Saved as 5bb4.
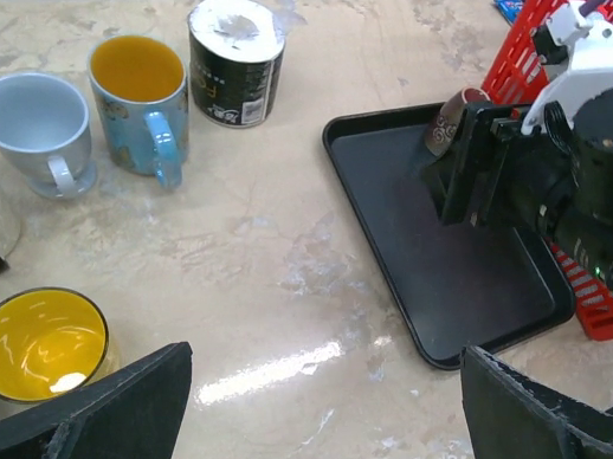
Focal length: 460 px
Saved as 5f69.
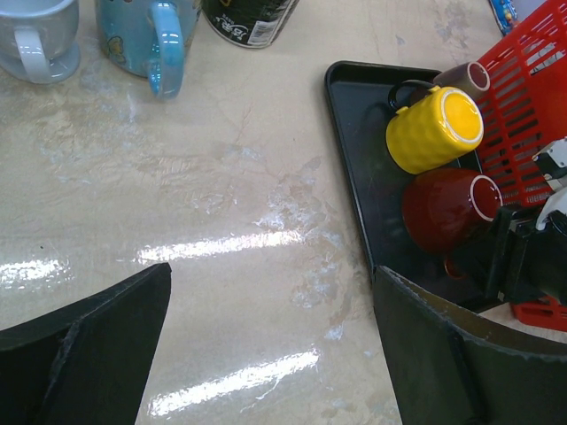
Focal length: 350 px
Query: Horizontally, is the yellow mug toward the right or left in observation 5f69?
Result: right
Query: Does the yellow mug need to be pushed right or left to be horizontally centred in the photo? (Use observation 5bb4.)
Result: right
